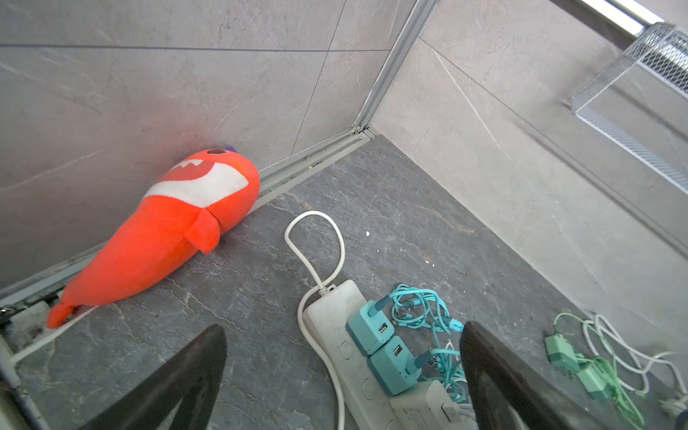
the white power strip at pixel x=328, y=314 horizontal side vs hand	left
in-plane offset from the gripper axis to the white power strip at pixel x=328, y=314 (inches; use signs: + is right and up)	-0.6, -5.9
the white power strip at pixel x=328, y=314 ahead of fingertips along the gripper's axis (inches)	5.5
